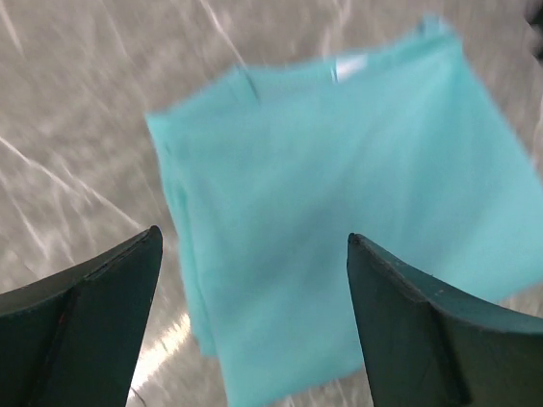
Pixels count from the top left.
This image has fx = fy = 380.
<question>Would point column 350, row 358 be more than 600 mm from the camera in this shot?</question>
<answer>no</answer>
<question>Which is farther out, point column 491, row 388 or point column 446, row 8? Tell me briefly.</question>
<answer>Point column 446, row 8.</answer>
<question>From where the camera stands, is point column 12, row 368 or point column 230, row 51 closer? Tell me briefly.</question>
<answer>It looks like point column 12, row 368 is nearer.</answer>
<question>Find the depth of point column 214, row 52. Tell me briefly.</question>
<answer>Roughly 299 mm from the viewpoint.</answer>
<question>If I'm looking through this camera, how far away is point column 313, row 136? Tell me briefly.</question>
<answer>That's 282 mm.</answer>
